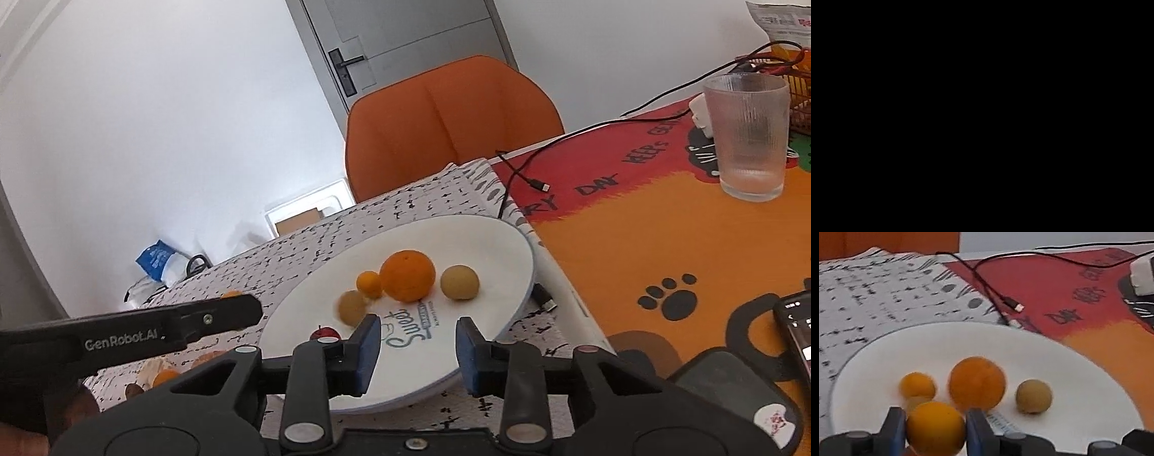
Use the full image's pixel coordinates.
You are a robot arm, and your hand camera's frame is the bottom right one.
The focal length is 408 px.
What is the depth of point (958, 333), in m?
0.329
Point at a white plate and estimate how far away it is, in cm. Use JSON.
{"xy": [1079, 382], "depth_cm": 29.8}
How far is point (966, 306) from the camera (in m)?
0.444
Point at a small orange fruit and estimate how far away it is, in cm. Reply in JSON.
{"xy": [918, 385], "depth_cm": 28.3}
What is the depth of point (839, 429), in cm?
21.6
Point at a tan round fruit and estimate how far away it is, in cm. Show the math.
Position in the image: (1033, 395)
Edge pixels: (1034, 379), (1034, 415)
Size in the image = 415 - 379 = 36 px
Actual size ≈ 2.6 cm
Distance from the camera = focal length · actual size / size in the image = 408 · 2.6 / 36 = 29.5 cm
